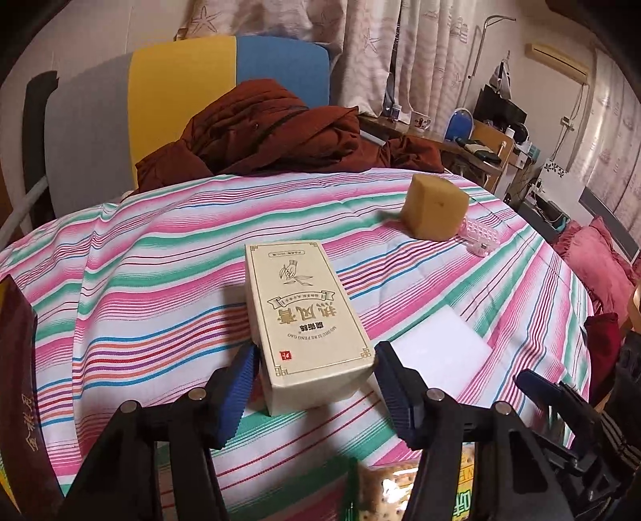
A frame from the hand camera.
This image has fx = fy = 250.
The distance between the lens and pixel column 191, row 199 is 0.26 meters.
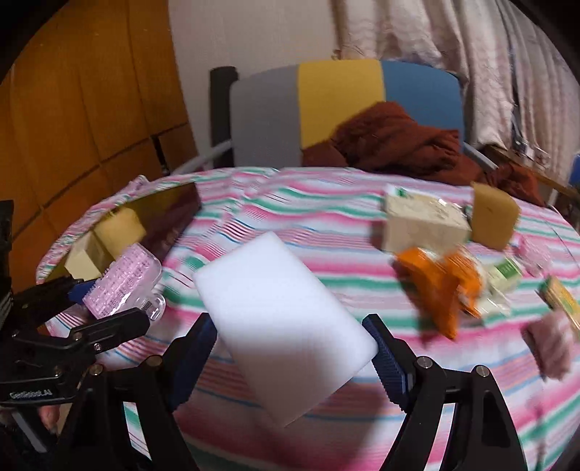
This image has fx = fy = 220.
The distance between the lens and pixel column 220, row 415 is 0.12 meters.
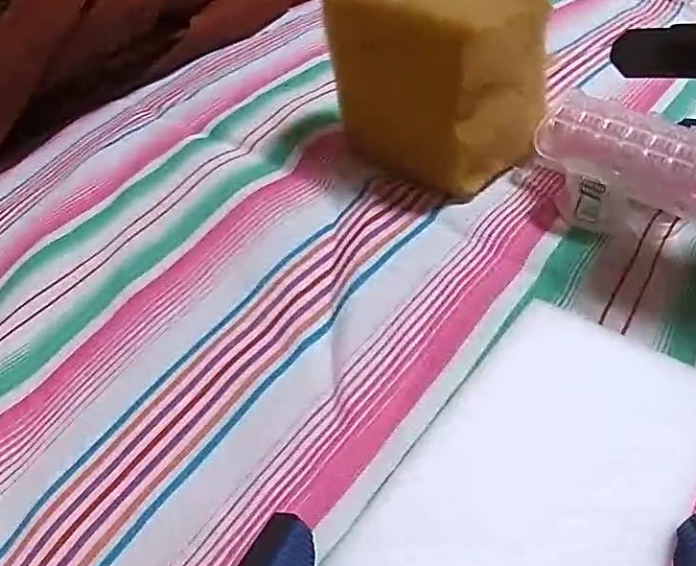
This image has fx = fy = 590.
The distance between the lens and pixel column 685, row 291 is 0.16 meters.
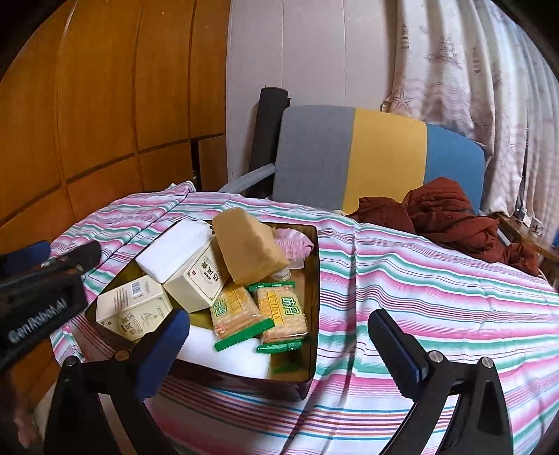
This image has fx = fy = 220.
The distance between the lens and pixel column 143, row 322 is 0.21 meters.
